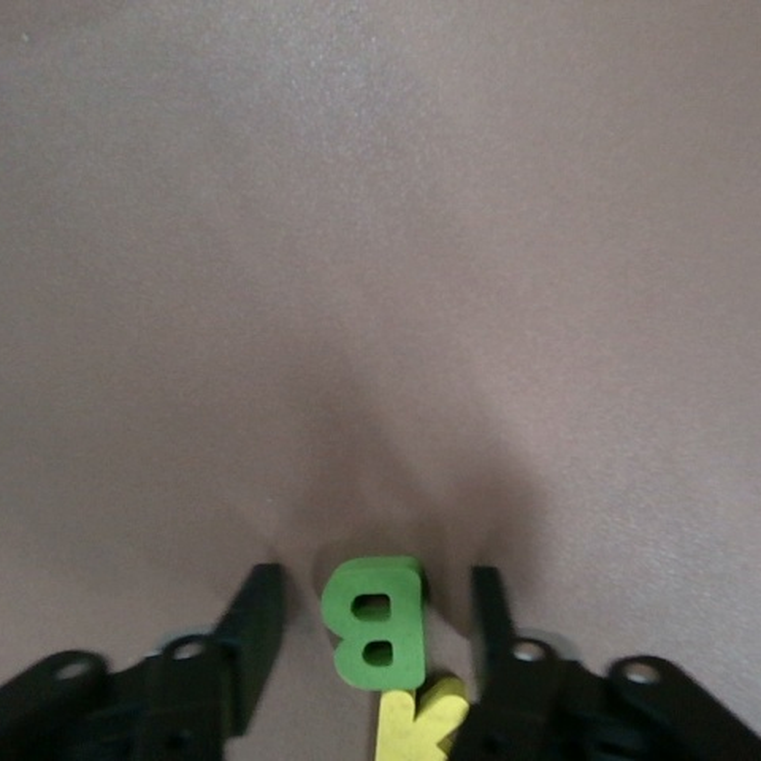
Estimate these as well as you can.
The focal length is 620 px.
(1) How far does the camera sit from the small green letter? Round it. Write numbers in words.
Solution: six inches
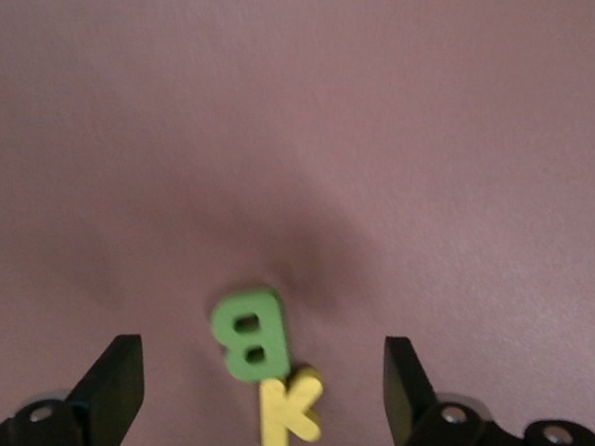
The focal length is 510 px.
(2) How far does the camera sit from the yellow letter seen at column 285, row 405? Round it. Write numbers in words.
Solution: seven inches
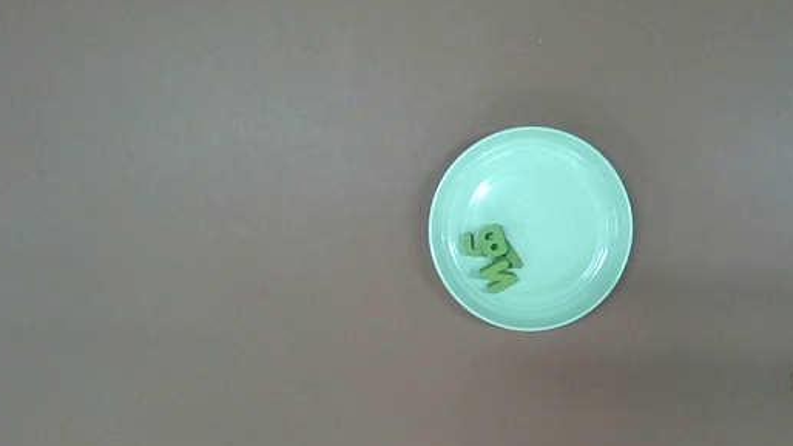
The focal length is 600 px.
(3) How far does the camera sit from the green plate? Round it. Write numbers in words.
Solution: twenty-four inches
